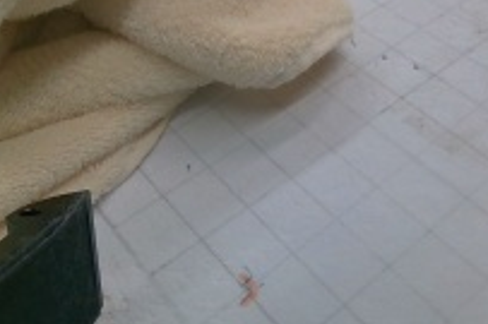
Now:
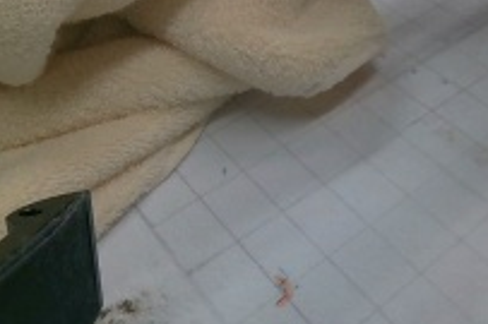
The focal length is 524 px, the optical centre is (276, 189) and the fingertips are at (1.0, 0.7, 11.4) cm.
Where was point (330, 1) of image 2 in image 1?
out of view
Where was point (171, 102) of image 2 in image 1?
[130, 98]
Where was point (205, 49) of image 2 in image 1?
[161, 42]
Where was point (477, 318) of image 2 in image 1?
[446, 311]
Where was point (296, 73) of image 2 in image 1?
[257, 64]
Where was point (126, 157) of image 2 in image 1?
[84, 157]
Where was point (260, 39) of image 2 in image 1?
[218, 30]
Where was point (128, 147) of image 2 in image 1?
[86, 147]
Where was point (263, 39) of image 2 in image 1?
[221, 30]
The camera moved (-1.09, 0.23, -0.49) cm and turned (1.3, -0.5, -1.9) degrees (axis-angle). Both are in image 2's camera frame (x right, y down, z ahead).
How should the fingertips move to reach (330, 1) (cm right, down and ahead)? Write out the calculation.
Match in image 1: out of view, so can't triangulate
Depth ~ 21.6 cm
Right of the camera = (x - centre x) * depth / focal length = (330 - 276) * 21.6 / 524 = 2.2 cm
Down from the camera = (y - centre y) * depth / focal length = (1 - 189) * 21.6 / 524 = -7.7 cm
Offset = (right, down, depth) - fingertips = (2.2, -7.7, 21.6) - (1.0, 0.7, 11.4) = (1.2, -8.4, 10.2) cm
Between the fingers? no
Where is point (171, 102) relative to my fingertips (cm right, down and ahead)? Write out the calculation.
Match in image 1: (130, 98)
Lens distortion: small
Corrected for the turn = (130, 98) rotated by (-1.3, 0.5, 1.9) degrees = (138, 106)
Shift in x = 138 - 171 = -33 px
Pixels from centre = 138 - 276 = -138 px
Depth = (focal length * move right - pixels from centre * move ahead) / shift = (524 * (-1.09) - (-138) * (-0.49)) / (-33) = (-571.16 - 67.62) / (-33) = -638.78 / (-33) = 19.4 cm
Right of the camera = (x - centre x) * depth / focal length = (171 - 276) * 19.4 / 524 = -3.9 cm
Down from the camera = (y - centre y) * depth / focal length = (102 - 189) * 19.4 / 524 = -3.2 cm
Offset = (right, down, depth) - fingertips = (-3.9, -3.2, 19.4) - (1.0, 0.7, 11.4) = (-4.9, -3.9, 8.0) cm
Between the fingers? no
